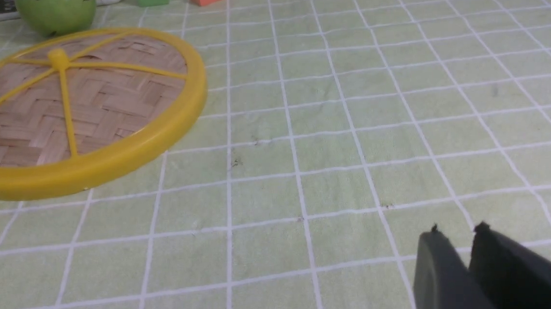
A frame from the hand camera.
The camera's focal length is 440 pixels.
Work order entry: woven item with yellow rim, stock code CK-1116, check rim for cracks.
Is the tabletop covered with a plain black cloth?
No, the surface is pale green with a grid of white lines.
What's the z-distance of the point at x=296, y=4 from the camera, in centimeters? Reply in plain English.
Looks like 47.5 centimetres.
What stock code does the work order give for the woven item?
The stock code given is CK-1116.
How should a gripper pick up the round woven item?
Grip it by its yellow rim.
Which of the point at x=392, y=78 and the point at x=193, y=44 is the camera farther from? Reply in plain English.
The point at x=193, y=44 lies farther out.
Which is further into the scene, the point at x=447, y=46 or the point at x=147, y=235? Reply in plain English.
The point at x=447, y=46 is further.
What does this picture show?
A round woven item with a yellow rim sits on a pale green surface with a white grid, with partly visible green and reddish objects behind it and a dark gripper at the lower right.
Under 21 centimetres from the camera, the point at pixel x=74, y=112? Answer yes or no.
No.
